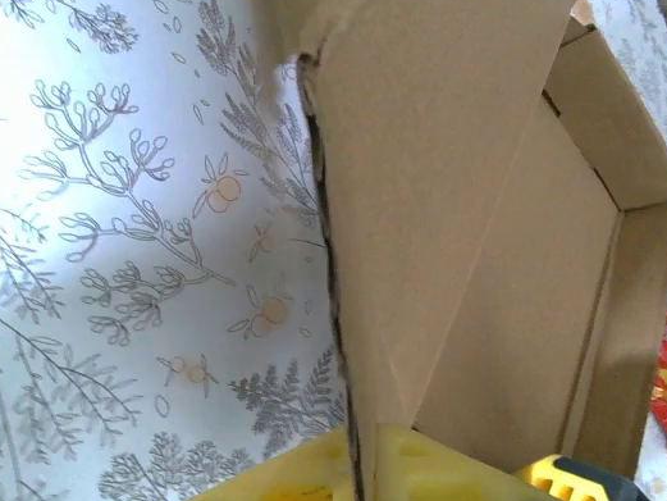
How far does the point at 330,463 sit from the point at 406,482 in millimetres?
13

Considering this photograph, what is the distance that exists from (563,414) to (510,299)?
0.088m

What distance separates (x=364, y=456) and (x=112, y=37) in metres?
0.194

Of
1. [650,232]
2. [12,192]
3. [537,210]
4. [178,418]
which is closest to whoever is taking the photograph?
[12,192]

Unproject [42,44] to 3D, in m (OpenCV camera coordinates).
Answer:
(-0.105, -0.075, 0.189)

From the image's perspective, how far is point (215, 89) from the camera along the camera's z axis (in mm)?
223

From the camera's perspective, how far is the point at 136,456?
191 millimetres

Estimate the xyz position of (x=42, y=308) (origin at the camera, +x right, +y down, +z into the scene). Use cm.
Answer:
(-10.2, 2.0, 18.0)

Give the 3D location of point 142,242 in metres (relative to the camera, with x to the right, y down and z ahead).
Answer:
(-0.075, -0.003, 0.201)

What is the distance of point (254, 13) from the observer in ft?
0.776

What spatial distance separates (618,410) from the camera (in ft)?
0.945

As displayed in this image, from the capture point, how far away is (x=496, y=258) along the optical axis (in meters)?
0.272

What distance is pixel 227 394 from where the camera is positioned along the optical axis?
0.212 m

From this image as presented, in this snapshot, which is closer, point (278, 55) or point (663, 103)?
point (278, 55)

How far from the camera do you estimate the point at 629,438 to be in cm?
27.8

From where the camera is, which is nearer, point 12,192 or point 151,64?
point 12,192

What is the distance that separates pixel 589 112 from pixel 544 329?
0.485 ft

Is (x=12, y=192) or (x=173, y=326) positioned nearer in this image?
(x=12, y=192)

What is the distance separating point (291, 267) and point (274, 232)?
0.70 inches

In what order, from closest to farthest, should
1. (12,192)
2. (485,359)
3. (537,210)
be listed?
(12,192) < (485,359) < (537,210)

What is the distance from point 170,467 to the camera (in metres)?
0.197

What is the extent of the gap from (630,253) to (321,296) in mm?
223

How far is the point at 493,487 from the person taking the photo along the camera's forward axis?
0.216 feet
